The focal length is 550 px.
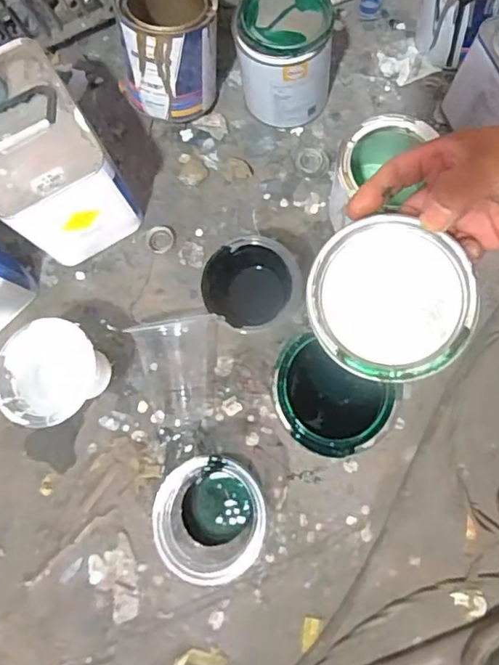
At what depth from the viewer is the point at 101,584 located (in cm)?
60.5

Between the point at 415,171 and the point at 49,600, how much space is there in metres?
0.531

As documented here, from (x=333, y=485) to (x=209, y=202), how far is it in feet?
1.089

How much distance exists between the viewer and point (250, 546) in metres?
0.497

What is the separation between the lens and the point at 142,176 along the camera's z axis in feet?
2.100

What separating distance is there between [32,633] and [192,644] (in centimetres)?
15.2

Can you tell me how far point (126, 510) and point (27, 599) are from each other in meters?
0.118

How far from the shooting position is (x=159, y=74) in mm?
552

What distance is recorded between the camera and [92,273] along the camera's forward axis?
63.8 cm

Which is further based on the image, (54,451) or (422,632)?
(54,451)

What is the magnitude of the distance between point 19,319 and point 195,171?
255mm

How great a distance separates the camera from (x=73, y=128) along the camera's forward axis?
1.622 feet

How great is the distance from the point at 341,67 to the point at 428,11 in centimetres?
12.7

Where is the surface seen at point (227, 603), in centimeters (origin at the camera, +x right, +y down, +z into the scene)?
(-1.6, 23.6, 59.4)

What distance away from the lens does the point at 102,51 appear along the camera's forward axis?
67.4 centimetres

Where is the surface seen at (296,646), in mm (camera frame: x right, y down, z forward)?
(48, 267, 580)

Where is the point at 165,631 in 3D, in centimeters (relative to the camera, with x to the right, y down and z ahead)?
(-7.3, 25.9, 59.7)

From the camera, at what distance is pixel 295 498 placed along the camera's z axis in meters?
0.592

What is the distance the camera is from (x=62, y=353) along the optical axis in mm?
539
